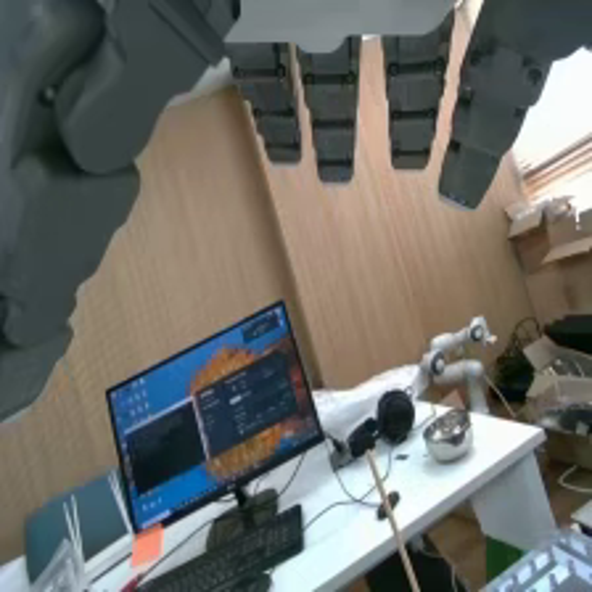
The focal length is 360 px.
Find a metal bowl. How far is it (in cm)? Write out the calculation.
Location: (447, 440)
Opposite edges: (428, 448), (470, 427)
Span in pixels = √((470 − 428)² + (448 − 427)²) = 47 px
Real span ≈ 10.2 cm
Distance from the camera = focal length × real span / span in pixels = 360 × 10.2 / 47 = 78.1 cm
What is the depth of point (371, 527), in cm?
72.4
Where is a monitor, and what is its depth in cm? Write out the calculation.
Location: (196, 426)
Opposite edges: (123, 462), (302, 373)
Span in pixels = √((302 − 123)² + (462 − 373)²) = 200 px
Real span ≈ 53.2 cm
Distance from the camera = focal length × real span / span in pixels = 360 × 53.2 / 200 = 95.8 cm
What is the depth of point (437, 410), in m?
1.09
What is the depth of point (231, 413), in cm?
102.0
